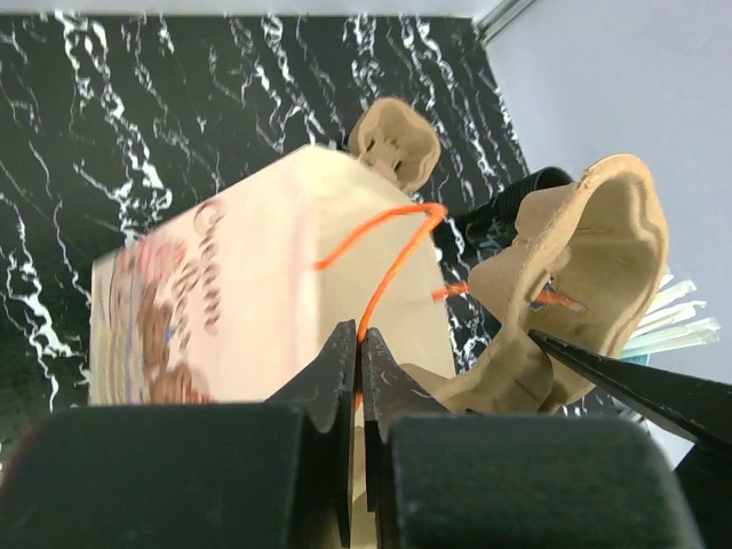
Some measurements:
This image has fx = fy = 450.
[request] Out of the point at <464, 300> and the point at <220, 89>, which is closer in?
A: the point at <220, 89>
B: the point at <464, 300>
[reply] A: the point at <220, 89>
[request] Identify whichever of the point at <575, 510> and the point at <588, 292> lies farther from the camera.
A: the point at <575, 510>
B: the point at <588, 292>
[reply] B: the point at <588, 292>
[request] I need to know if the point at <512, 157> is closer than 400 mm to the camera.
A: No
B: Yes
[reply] A: No
